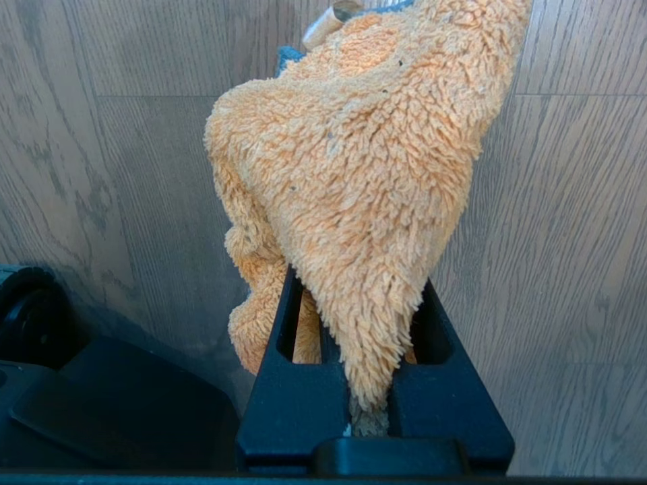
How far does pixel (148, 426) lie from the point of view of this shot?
42.8 cm

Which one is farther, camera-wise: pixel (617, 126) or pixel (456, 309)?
pixel (456, 309)

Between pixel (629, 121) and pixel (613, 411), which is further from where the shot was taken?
pixel (613, 411)

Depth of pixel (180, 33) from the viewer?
37.1 cm

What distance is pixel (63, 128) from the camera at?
41.1 cm

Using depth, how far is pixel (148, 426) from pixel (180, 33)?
37.5 cm

